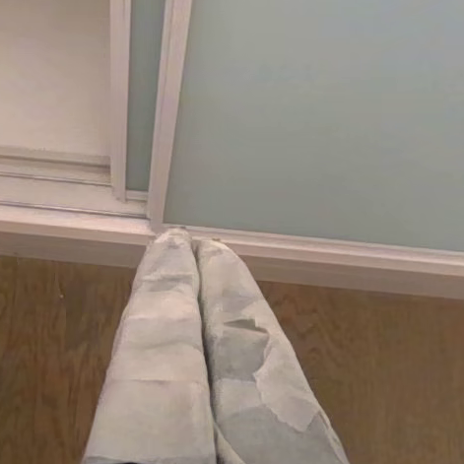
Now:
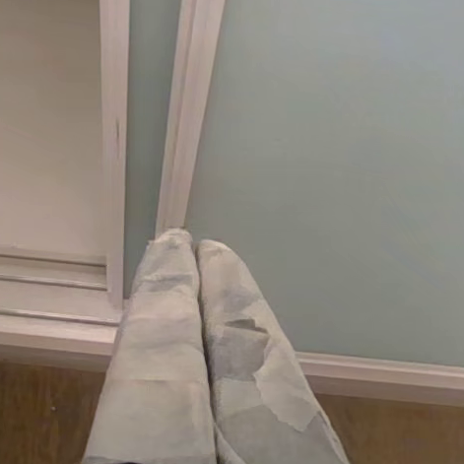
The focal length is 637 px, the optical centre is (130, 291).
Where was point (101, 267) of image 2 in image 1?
[106, 167]
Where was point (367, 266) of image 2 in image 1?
[343, 127]
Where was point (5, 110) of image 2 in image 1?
[16, 31]
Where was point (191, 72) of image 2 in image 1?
out of view
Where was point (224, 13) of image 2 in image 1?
out of view
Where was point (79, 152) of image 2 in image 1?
[84, 67]
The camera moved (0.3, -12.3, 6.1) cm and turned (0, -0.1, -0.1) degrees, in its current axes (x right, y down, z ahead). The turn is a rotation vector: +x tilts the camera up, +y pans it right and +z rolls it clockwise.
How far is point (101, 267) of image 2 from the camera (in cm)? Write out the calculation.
Same point in image 1: (106, 167)
Lens distortion: small
Without the rotation = (106, 167) rotated by (0, 0.1, 0.1) degrees = (107, 167)
Parallax in y = 167 - 267 = -100 px
Pixels from centre = 167 - 291 = -124 px
Depth = (focal length × move down - pixels from centre × move ahead) / parallax = (637 × (-12.3) - (-124) × 6.1) / (-100) = (-7835.1 - (-756.4)) / (-100) = -7078.7 / (-100) = 70.8 cm
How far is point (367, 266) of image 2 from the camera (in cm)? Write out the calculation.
Same point in image 1: (343, 127)
Lens distortion: small
Without the rotation = (343, 127) rotated by (0, 0.1, 0.1) degrees = (345, 127)
Parallax in y = 127 - 266 = -139 px
Pixels from centre = 127 - 291 = -164 px
Depth = (focal length × move down - pixels from centre × move ahead) / parallax = (637 × (-12.3) - (-164) × 6.1) / (-139) = (-7835.1 - (-1000.4)) / (-139) = -6834.7 / (-139) = 49.2 cm
